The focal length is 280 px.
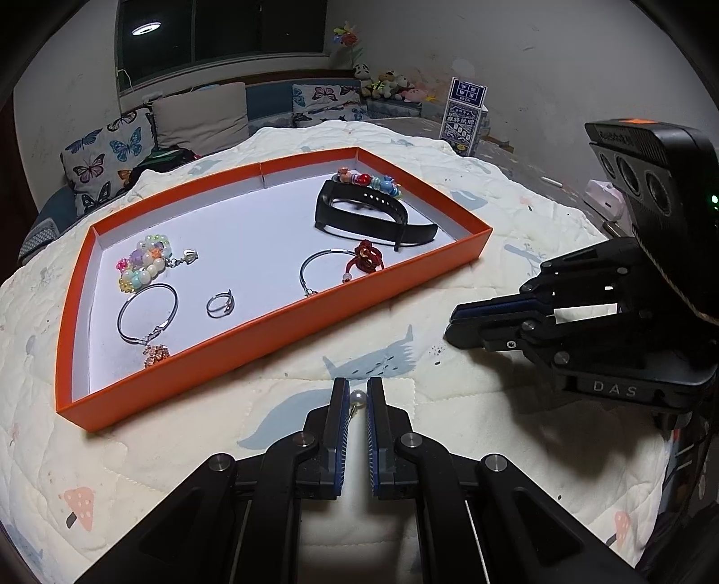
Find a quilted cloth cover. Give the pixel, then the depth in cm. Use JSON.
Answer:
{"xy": [450, 252], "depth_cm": 16.7}

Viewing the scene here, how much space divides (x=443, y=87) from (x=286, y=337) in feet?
7.44

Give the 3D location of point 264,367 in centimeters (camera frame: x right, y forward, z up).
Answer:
(-4.8, 13.1, -2.8)

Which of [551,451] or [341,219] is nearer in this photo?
[551,451]

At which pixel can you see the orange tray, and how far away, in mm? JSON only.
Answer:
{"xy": [288, 324], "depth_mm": 125}

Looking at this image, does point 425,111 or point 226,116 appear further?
point 425,111

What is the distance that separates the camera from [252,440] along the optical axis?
0.343 ft

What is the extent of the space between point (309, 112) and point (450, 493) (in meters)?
2.12

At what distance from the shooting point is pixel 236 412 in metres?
0.11

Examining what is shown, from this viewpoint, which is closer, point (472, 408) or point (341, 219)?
point (472, 408)

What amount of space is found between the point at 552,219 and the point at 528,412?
271mm

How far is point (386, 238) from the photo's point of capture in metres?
0.20

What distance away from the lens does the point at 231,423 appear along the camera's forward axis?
10.8cm

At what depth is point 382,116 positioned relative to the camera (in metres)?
1.76

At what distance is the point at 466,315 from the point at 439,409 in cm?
5.3

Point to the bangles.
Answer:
(144, 315)

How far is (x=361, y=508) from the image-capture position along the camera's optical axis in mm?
92

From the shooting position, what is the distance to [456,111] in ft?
1.12

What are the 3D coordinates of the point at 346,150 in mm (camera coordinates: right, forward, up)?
(-16, 271, 181)

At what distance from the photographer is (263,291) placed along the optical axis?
0.524 feet
